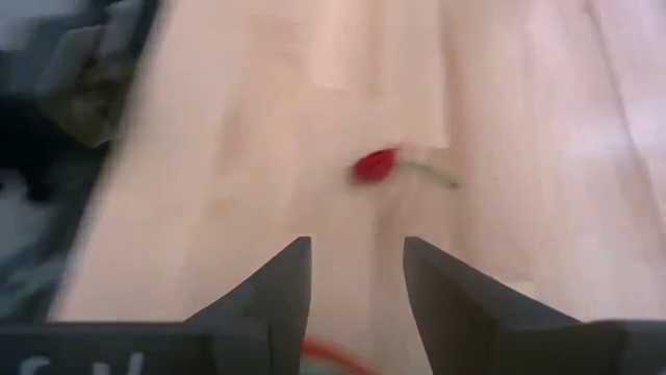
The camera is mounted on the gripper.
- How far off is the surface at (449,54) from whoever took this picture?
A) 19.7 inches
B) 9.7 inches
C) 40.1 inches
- B
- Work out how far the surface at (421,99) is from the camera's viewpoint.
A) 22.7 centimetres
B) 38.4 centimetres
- A
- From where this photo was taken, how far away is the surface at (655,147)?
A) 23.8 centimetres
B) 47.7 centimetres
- A
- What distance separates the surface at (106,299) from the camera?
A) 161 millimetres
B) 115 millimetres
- A
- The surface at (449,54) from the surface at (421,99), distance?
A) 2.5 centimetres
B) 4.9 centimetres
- B
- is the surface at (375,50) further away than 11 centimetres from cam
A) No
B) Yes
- B
